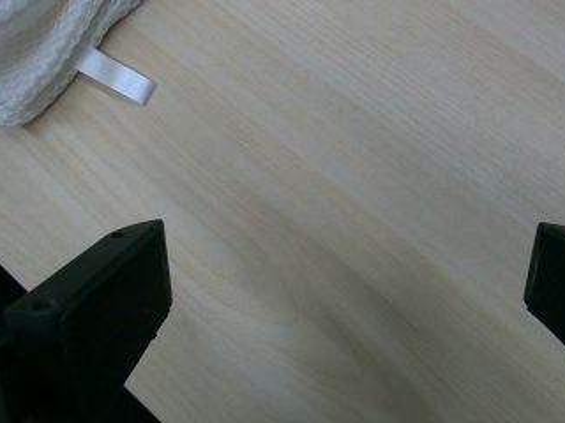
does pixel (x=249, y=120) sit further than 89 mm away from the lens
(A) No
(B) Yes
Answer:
B
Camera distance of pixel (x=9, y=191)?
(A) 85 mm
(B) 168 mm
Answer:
B
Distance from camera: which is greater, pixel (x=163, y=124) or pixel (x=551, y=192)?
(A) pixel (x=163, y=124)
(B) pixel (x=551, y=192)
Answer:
A
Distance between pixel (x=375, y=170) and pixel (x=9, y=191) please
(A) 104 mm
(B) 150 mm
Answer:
B
